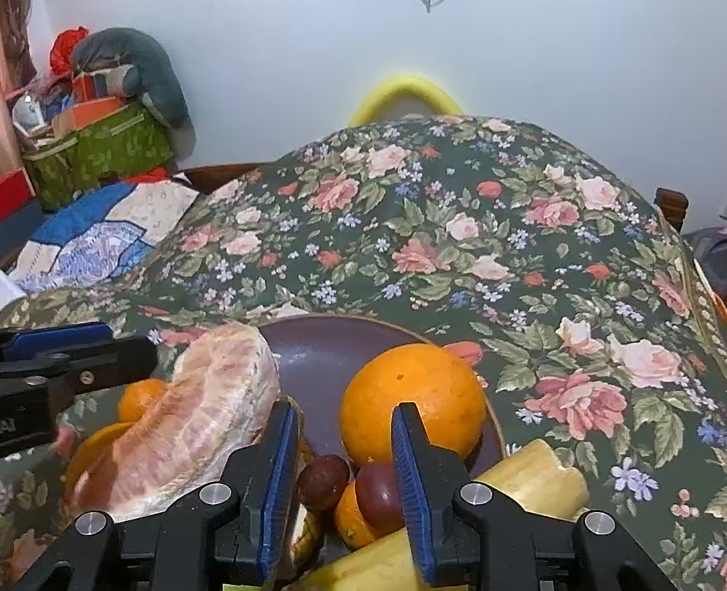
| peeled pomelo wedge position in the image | x=199, y=421 |
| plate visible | yes |
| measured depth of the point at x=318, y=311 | 13.3 in |
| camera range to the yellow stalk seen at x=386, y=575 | 4.3 in |
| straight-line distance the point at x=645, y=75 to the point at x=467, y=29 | 23.1 in |
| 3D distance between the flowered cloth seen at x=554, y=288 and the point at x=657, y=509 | 7.8 in |
